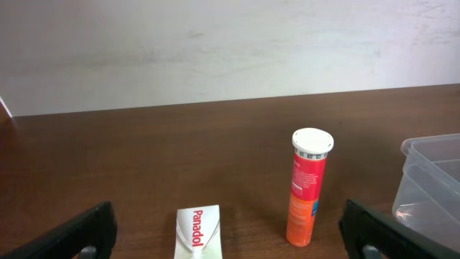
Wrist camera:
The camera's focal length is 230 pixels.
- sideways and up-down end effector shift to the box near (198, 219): Left 3.5 centimetres; down 13.4 centimetres
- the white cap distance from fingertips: 12.9 centimetres
